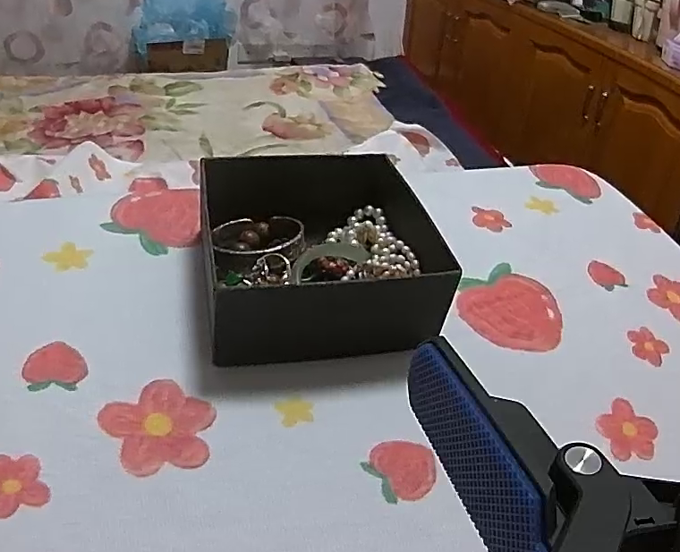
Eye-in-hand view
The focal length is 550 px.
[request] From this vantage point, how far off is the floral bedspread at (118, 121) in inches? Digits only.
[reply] 43.9
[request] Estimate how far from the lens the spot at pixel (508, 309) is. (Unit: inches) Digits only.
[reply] 14.0
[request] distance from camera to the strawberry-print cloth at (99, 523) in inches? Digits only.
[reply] 8.0
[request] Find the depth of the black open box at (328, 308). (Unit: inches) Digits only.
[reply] 10.8
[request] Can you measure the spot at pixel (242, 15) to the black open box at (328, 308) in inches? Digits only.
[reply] 80.3
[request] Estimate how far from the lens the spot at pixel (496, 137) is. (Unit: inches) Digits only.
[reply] 74.8
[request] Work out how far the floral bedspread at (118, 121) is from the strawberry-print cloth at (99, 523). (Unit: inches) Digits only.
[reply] 43.0
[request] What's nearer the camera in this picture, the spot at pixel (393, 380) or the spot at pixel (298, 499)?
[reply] spot at pixel (298, 499)
